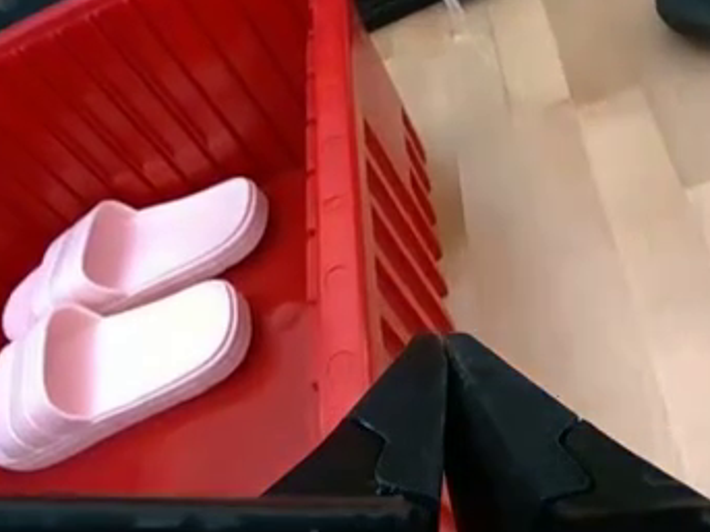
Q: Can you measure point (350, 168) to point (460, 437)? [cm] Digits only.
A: 18.1
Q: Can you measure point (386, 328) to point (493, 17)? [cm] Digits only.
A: 40.1
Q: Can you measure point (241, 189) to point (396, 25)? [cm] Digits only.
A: 24.5
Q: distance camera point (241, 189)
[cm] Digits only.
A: 54.9
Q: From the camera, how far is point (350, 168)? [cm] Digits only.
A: 25.6
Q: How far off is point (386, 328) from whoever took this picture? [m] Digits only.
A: 0.297
